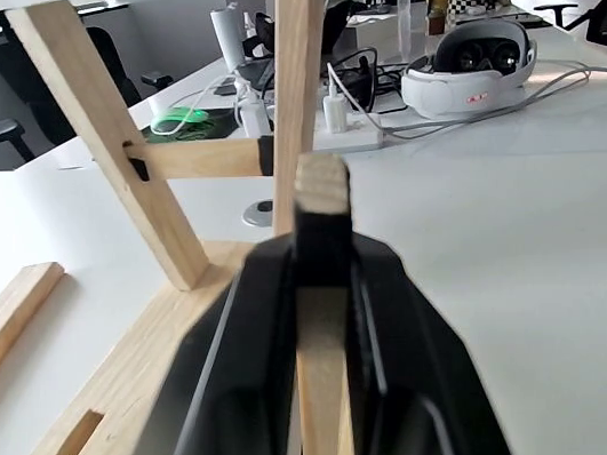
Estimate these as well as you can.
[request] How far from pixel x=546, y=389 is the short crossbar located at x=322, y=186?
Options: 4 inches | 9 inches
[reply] 9 inches
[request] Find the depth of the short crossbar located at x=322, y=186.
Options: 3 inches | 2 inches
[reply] 3 inches
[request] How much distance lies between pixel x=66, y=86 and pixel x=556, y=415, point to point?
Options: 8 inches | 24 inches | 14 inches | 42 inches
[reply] 14 inches
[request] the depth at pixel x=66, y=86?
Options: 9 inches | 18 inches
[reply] 9 inches
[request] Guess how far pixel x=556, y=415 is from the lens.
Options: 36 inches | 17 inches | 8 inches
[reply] 8 inches
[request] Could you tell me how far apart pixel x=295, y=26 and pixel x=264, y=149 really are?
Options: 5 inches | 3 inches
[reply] 3 inches
